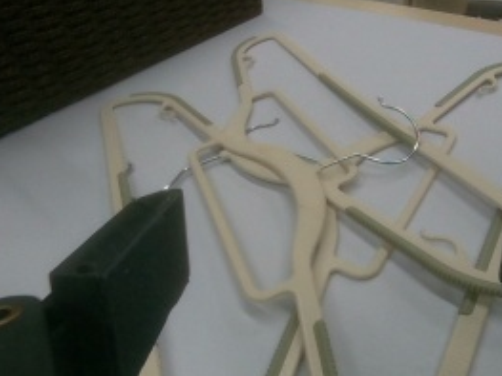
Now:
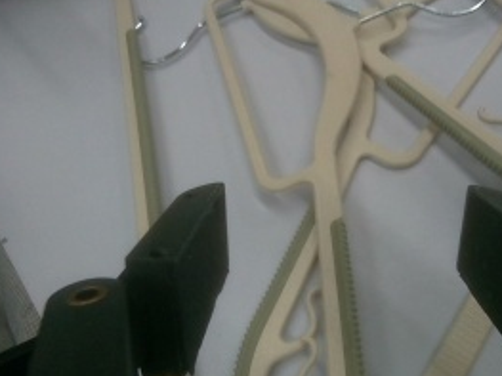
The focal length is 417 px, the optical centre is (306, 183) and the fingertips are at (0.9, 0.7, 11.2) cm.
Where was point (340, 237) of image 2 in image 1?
[323, 335]
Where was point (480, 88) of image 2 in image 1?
[418, 216]
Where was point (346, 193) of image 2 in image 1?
[322, 301]
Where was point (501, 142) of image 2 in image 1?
[440, 253]
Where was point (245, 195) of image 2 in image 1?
[231, 308]
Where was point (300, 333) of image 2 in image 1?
out of view
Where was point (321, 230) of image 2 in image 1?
[305, 330]
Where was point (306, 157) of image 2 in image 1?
[285, 272]
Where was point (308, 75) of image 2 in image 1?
[280, 208]
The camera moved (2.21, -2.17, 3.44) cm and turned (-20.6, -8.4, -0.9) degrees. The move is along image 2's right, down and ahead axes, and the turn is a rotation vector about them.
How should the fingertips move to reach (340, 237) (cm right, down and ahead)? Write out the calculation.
Match in image 1: (323, 335)
Lens distortion: small
With the camera's turn undone = (323, 335) rotated by (20.6, 8.4, 0.9) degrees = (382, 180)
Parallax in y = 180 - 237 = -57 px
Pixels from centre = 180 - 183 = -3 px
Depth = (focal length * move down - pixels from centre * move ahead) / parallax = (417 * (-2.17) - (-3) * 3.44) / (-57) = (-904.89 - (-10.32)) / (-57) = -894.57 / (-57) = 15.7 cm
Right of the camera = (x - centre x) * depth / focal length = (340 - 306) * 15.7 / 417 = 1.3 cm
Down from the camera = (y - centre y) * depth / focal length = (237 - 183) * 15.7 / 417 = 2.0 cm
Offset = (right, down, depth) - fingertips = (1.3, 2.0, 15.7) - (0.9, 0.7, 11.2) = (0.4, 1.3, 4.5) cm
Would the fingertips close on that exact spot? no
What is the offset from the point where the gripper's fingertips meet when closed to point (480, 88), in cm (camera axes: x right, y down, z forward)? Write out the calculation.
Match in image 1: (418, 216)
Lens distortion: small
With the camera's turn undone = (418, 216) rotated by (20.6, 8.4, 0.9) degrees = (494, 63)
Parallax in y = 63 - 88 = -25 px
Pixels from centre = 63 - 183 = -120 px
Depth = (focal length * move down - pixels from centre * move ahead) / parallax = (417 * (-2.17) - (-120) * 3.44) / (-25) = (-904.89 - (-412.8)) / (-25) = -492.09 / (-25) = 19.7 cm
Right of the camera = (x - centre x) * depth / focal length = (480 - 306) * 19.7 / 417 = 8.2 cm
Down from the camera = (y - centre y) * depth / focal length = (88 - 183) * 19.7 / 417 = -4.5 cm
Offset = (right, down, depth) - fingertips = (8.2, -4.5, 19.7) - (0.9, 0.7, 11.2) = (7.3, -5.2, 8.5) cm
Would the fingertips close on that exact spot? no
